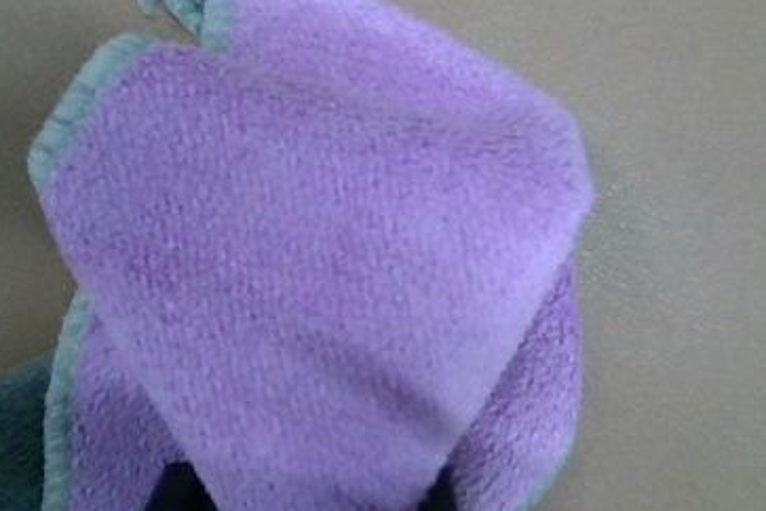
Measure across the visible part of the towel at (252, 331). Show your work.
True size ≈ 10.3 cm
Edges: (40, 196), (524, 505)
Size in the image = sqrt((524 - 40)^2 + (505 - 196)^2) = 574 px
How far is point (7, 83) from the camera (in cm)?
15.3
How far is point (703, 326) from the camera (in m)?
0.17
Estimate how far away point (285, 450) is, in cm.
12.2
